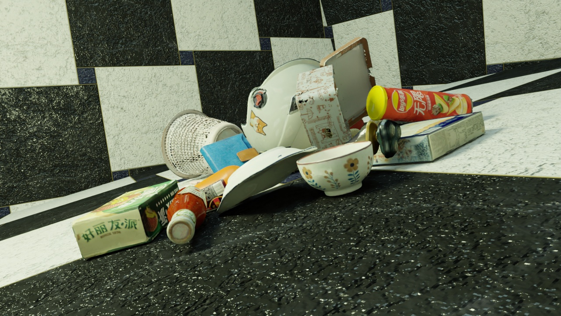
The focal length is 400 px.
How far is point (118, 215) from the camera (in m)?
0.70
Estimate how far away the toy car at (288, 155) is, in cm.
87.8
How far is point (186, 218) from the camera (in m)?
0.57
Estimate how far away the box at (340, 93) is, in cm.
85.2
